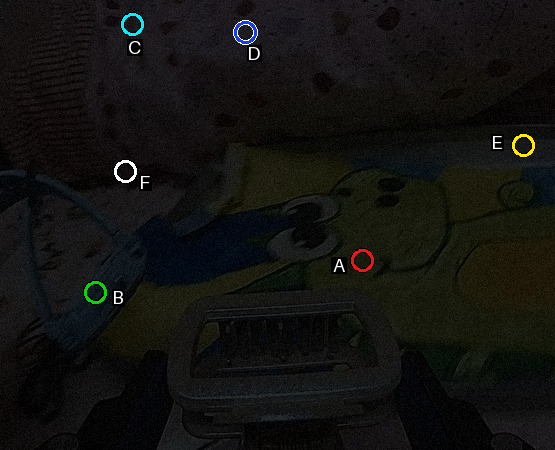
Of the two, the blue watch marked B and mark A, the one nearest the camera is the blue watch marked B.
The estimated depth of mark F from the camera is 466 millimetres.
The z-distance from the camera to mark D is 332 millimetres.
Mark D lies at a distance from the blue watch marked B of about 255 millimetres.
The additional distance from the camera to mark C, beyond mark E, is 57 millimetres.
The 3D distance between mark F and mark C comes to 163 millimetres.
